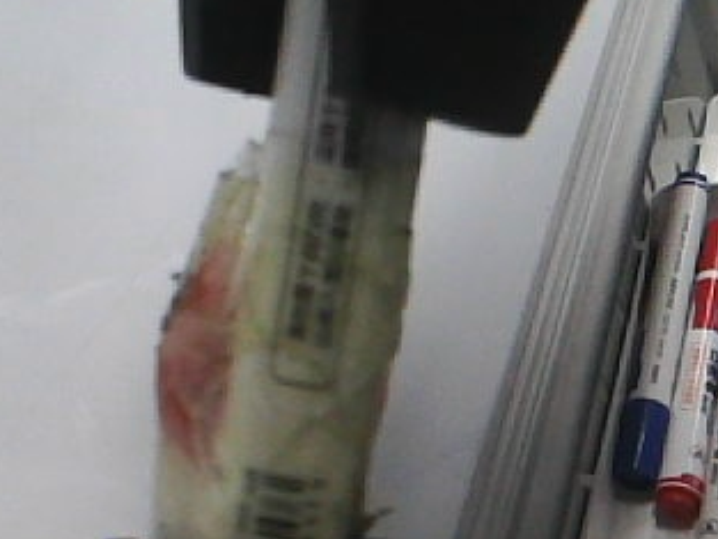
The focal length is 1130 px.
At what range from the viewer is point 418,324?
0.257 metres

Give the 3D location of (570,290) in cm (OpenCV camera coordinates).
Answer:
(5.1, 0.5, 28.1)

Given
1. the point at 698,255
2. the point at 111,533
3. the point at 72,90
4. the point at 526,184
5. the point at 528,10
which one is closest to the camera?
the point at 528,10

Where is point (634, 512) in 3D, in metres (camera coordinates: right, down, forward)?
(0.097, 0.087, 0.414)

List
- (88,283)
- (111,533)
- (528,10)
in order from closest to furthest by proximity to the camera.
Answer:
(528,10) < (111,533) < (88,283)

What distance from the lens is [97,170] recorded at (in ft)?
0.787

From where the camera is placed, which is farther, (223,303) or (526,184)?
(526,184)

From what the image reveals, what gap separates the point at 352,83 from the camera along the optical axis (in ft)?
0.318

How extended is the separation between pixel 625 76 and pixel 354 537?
0.252 metres

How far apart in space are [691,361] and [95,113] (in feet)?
0.915

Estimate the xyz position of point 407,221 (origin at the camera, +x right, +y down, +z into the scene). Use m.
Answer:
(0.004, -0.004, 0.101)

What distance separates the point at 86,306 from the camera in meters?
0.221

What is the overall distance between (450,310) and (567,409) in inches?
1.33

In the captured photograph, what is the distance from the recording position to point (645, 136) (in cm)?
32.2

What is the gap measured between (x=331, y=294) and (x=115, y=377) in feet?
0.412

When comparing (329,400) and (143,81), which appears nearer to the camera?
(329,400)

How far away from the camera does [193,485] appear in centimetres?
10.9

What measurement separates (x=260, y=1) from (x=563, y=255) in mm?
192

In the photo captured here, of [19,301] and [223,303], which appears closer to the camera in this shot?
[223,303]

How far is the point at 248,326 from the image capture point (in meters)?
0.101

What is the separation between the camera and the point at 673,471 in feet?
1.354

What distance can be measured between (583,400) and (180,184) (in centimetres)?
10.3

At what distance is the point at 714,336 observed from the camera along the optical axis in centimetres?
45.3
